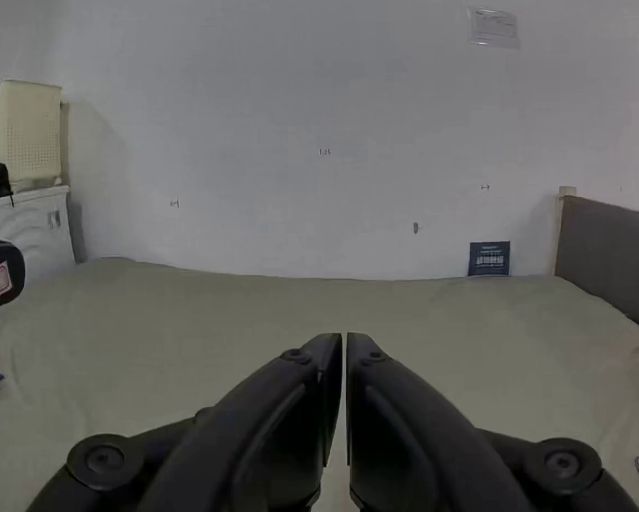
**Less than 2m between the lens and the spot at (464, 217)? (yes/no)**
yes

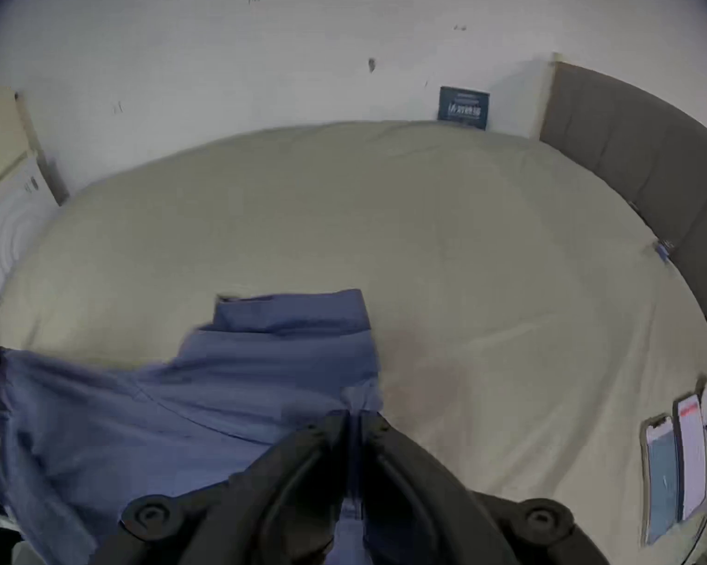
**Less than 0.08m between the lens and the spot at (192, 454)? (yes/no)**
no

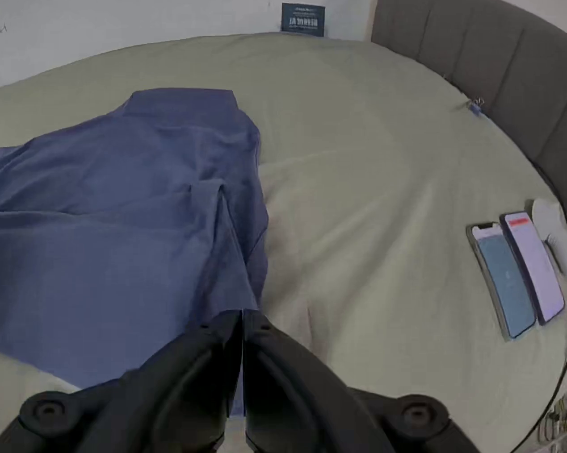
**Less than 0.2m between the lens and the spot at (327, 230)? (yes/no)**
no

